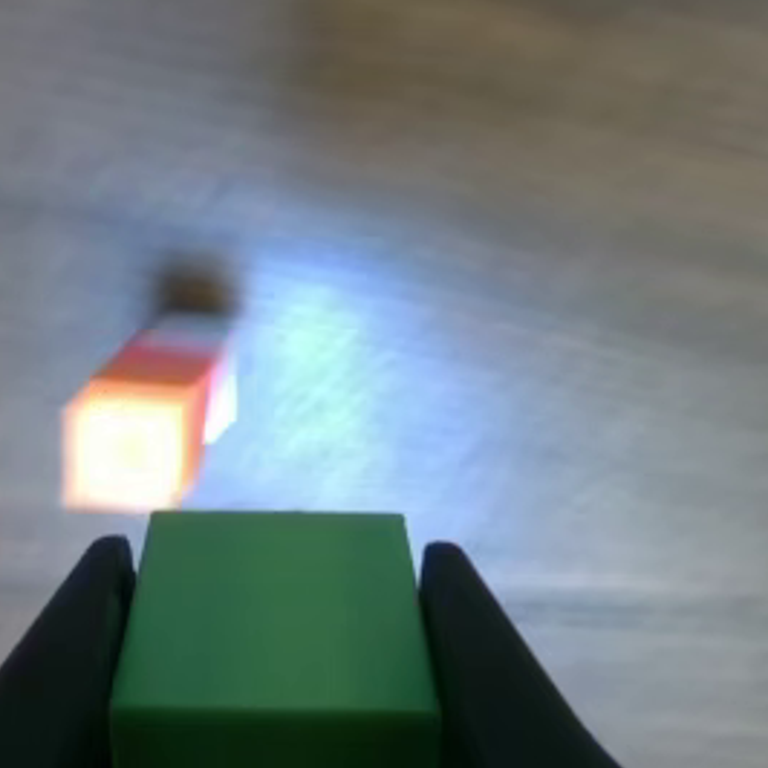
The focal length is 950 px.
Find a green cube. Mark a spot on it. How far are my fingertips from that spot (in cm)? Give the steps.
Where the fingertips would meet: pixel (272, 595), depth ≈ 9.9 cm
Green cube: pixel (278, 711), depth ≈ 7.5 cm
Forward = object depth - fingertip depth = 7.5 - 9.9 = -2.4 cm
Right of the fingertips ≈ 0.0 cm
Down from the fingertips ≈ 0.2 cm
Distance = √(forward² + right² + down²) = √((-2.4)² + 0.0² + 0.2²) = 2.4 cm
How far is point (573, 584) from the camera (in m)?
0.294
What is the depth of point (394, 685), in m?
0.077
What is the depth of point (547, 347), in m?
0.281
